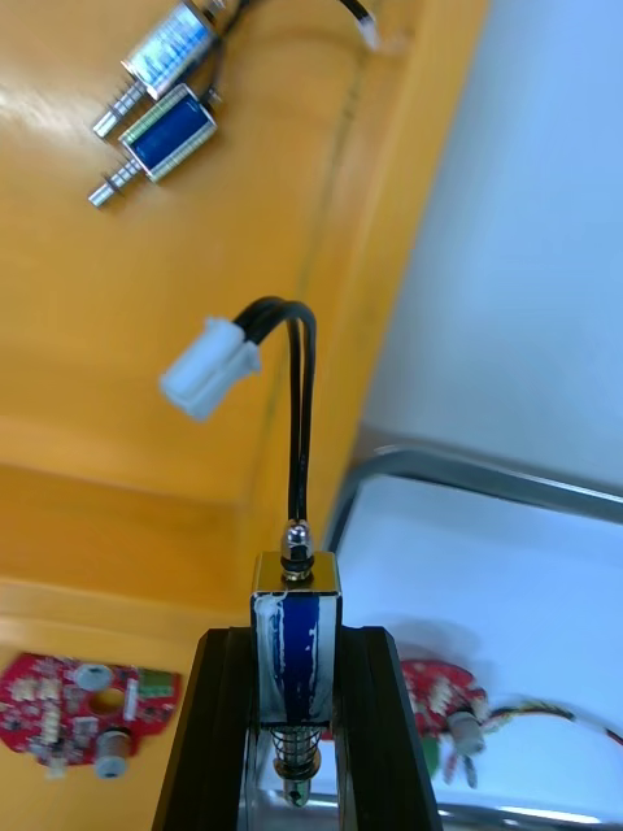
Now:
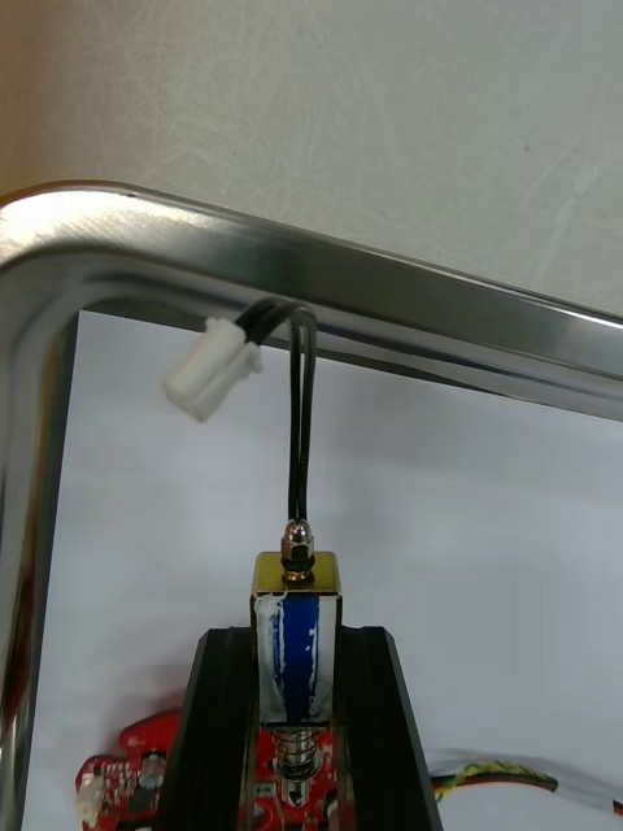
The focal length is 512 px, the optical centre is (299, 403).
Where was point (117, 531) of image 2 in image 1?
[360, 573]
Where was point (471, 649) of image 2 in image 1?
[535, 640]
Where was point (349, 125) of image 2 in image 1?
[504, 384]
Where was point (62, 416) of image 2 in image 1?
[346, 518]
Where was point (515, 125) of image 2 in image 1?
[587, 382]
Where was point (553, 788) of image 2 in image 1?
[573, 719]
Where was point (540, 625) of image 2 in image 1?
[575, 628]
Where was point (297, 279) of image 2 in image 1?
[489, 483]
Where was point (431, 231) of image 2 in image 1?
[538, 432]
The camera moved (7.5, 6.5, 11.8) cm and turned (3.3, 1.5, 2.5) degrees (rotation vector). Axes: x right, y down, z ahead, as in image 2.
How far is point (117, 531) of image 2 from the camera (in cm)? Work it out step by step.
In image 1: (360, 573)
Lens distortion: small
Corrected for the turn = (360, 573) rotated by (-3.3, -1.5, -2.5) degrees = (356, 603)
Parallax in x = 356 - 117 = 239 px
Pixels from centre = 356 - 299 = 57 px
Depth = (focal length * move right - pixels from centre * move ahead) / parallax = (512 * 7.5 - 57 * 11.8) / 239 = (3840 - 672.6) / 239 = 3167.4 / 239 = 13.3 cm
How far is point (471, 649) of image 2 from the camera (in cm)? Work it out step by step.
In image 1: (535, 640)
Lens distortion: small
Corrected for the turn = (535, 640) rotated by (-3.3, -1.5, -2.5) degrees = (536, 663)
Parallax in x = 536 - 471 = 65 px
Pixels from centre = 536 - 299 = 237 px
Depth = (focal length * move right - pixels from centre * move ahead) / parallax = (512 * 7.5 - 237 * 11.8) / 65 = (3840 - 2796.6) / 65 = 1043.4 / 65 = 16.1 cm
